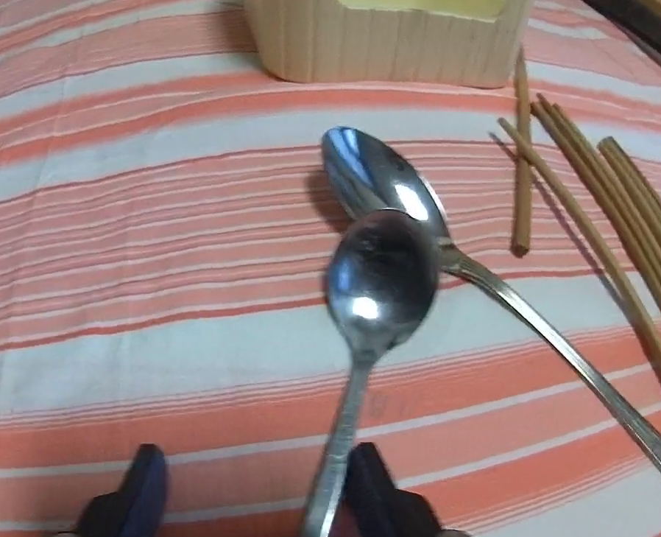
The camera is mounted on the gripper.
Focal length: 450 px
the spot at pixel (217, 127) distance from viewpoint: 0.20 metres.
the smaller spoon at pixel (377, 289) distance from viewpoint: 0.14 metres.
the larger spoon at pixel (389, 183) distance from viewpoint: 0.16 metres.
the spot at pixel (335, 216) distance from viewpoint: 0.17 metres.
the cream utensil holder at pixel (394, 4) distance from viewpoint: 0.20 metres.
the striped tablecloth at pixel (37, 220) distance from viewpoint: 0.16 metres.
